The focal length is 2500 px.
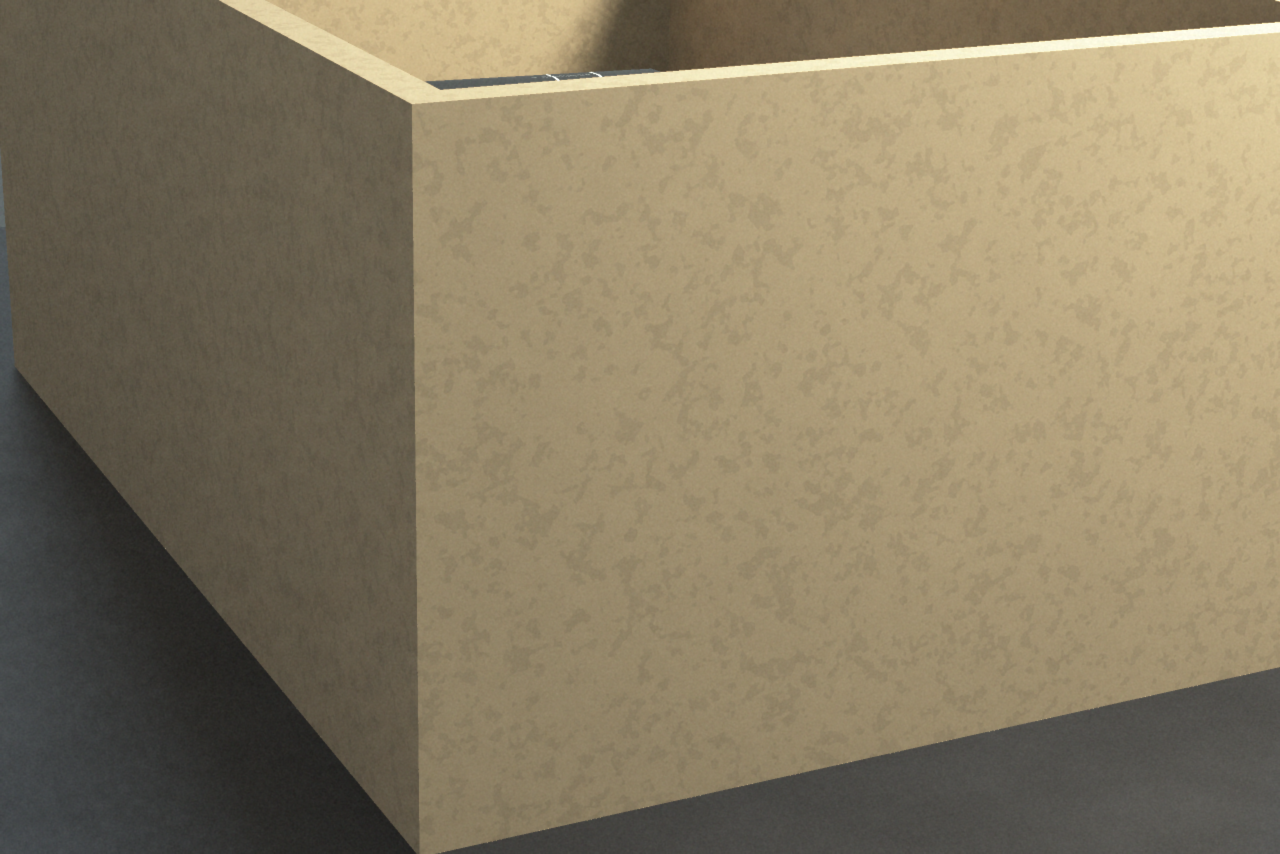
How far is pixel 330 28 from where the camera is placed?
0.88 meters

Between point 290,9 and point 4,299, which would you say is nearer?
point 290,9

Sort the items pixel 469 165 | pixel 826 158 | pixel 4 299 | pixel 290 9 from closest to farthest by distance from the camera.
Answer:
pixel 469 165 → pixel 826 158 → pixel 290 9 → pixel 4 299

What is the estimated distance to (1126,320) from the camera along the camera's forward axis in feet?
1.97

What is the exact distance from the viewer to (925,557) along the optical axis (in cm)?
59.4

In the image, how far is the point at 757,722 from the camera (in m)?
0.59

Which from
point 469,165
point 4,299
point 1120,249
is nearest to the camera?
point 469,165

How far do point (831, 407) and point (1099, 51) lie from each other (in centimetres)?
10.2

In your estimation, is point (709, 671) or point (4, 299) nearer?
point (709, 671)

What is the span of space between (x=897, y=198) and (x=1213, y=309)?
10.0 centimetres

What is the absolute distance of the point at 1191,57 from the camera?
1.915 feet

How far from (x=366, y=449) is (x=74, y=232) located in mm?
254

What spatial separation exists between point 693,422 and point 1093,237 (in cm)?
11.0

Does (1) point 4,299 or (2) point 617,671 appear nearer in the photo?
(2) point 617,671

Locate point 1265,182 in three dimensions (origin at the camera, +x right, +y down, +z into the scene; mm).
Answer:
(152, -59, 606)

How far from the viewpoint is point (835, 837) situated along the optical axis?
568 millimetres

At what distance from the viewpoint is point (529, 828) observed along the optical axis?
56.7 centimetres

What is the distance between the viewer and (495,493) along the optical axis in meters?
0.54

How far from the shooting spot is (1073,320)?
1.943ft

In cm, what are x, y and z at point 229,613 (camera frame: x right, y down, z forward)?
(-11.0, 5.0, 66.9)

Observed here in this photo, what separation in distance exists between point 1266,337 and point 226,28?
26.7cm

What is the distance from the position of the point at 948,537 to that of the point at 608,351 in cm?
10.8

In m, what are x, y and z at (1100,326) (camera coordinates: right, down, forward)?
(0.110, -0.024, 0.597)
